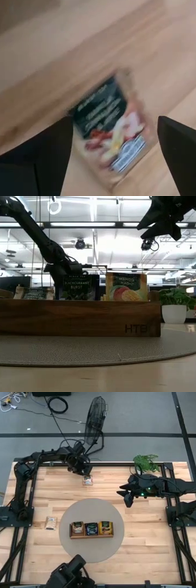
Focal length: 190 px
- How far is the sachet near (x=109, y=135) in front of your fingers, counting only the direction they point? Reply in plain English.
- Roughly 1.9cm.
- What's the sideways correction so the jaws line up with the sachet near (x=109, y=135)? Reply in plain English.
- Just about 0.3cm left.
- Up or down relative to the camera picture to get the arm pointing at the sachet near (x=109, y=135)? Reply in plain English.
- Move down in the image.
